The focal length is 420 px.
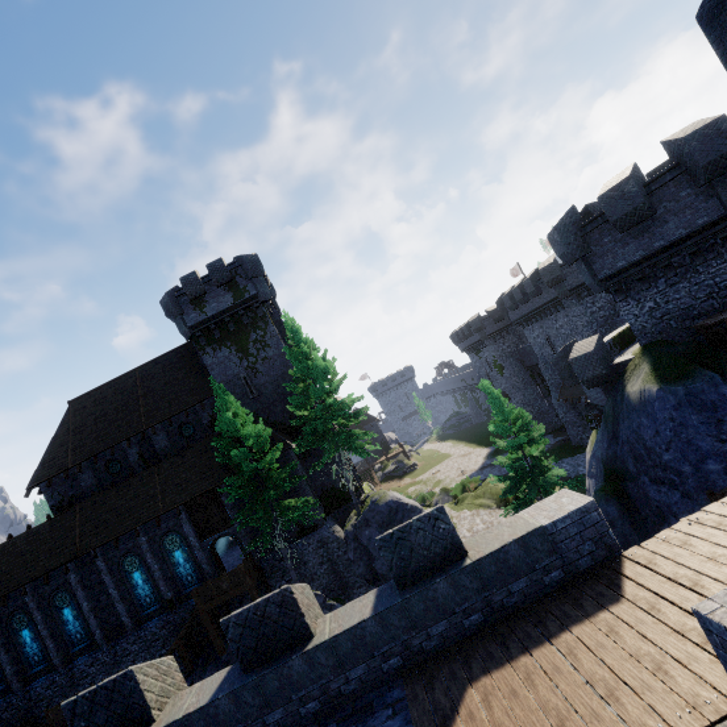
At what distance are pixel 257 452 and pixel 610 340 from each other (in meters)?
22.0

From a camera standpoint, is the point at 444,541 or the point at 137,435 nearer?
the point at 444,541

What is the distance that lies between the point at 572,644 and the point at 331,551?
22.8m

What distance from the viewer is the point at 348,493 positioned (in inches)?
1202

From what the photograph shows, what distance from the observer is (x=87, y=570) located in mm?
26120

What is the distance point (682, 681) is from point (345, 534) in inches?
916

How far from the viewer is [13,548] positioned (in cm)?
2703

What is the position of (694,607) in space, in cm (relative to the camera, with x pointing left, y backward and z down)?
(-316, -411, 236)

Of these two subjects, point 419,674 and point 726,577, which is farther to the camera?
point 419,674

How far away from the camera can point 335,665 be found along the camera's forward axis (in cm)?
664

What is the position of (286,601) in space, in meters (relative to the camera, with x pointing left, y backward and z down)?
(1.35, -6.99, 4.10)

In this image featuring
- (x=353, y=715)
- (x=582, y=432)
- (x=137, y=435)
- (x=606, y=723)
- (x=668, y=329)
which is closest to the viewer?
(x=606, y=723)

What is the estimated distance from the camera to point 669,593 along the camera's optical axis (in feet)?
19.0

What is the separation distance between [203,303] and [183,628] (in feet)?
70.6

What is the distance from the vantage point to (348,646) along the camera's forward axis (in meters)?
6.69

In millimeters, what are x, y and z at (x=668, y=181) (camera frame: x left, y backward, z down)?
(-11407, -16885, -6815)

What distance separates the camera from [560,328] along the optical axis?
1564 inches

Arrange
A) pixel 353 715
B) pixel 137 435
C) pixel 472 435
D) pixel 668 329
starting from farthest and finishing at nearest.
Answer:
pixel 472 435 → pixel 137 435 → pixel 668 329 → pixel 353 715

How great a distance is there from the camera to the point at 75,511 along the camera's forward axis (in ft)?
91.0

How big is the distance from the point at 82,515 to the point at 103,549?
3050mm

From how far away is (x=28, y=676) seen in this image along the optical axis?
2496 cm

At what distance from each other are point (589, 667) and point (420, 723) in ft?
7.60

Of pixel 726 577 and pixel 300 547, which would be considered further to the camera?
pixel 300 547
